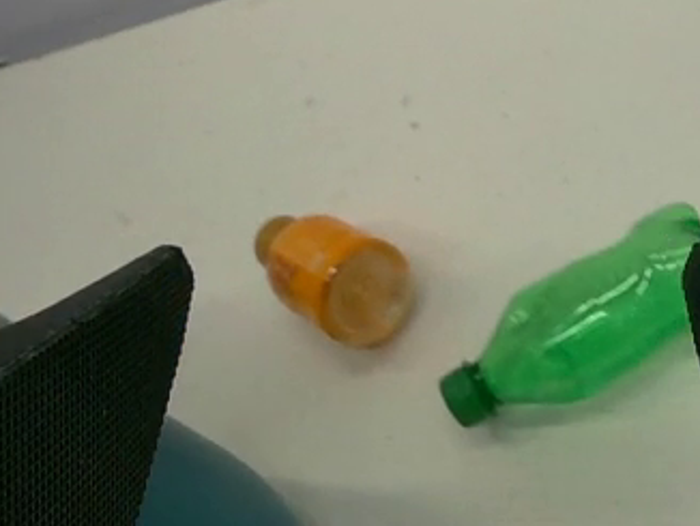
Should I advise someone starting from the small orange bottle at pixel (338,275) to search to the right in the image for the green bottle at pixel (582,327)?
yes
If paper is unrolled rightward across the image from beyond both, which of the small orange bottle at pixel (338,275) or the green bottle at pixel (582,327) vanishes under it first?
the small orange bottle
